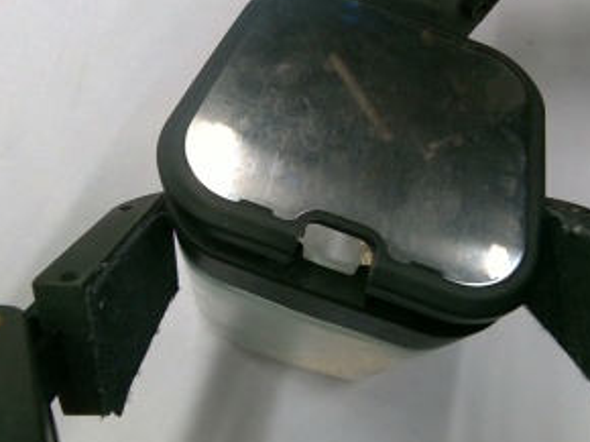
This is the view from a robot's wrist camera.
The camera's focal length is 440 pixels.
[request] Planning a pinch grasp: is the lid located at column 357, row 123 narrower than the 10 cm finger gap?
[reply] yes
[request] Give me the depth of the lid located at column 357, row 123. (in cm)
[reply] approx. 8.3 cm
